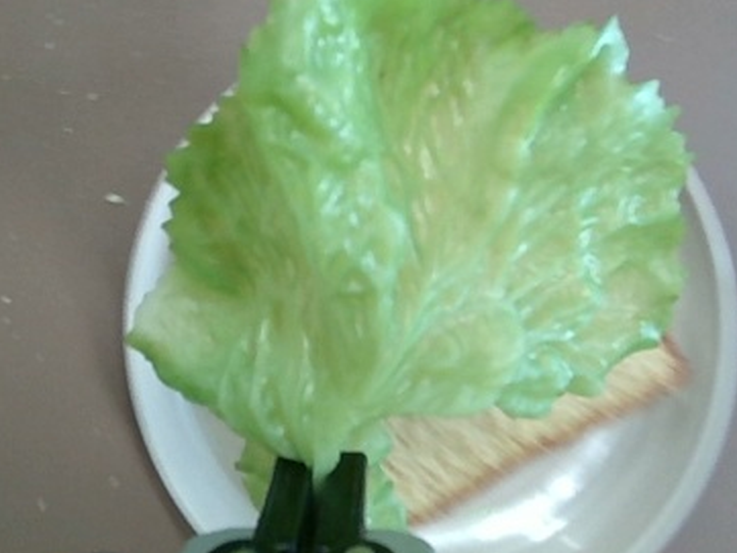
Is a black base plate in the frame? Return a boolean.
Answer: False
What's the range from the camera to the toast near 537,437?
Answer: Approximately 25.6 cm.
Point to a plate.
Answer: 676,437
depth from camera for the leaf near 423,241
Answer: Approximately 13.9 cm.
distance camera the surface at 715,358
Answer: Approximately 26.8 cm.
